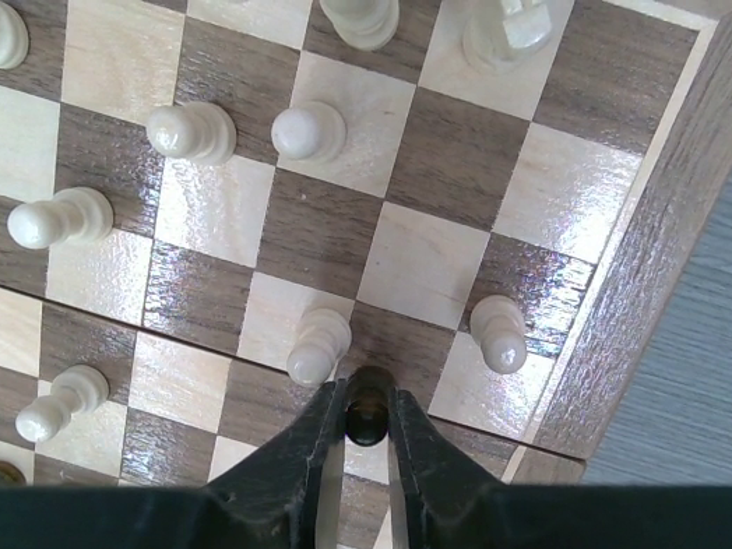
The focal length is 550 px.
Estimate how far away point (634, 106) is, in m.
0.135
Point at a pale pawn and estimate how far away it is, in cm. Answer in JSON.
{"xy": [80, 390], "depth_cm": 16.5}
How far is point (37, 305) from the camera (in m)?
0.167
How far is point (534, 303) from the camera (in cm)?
15.4
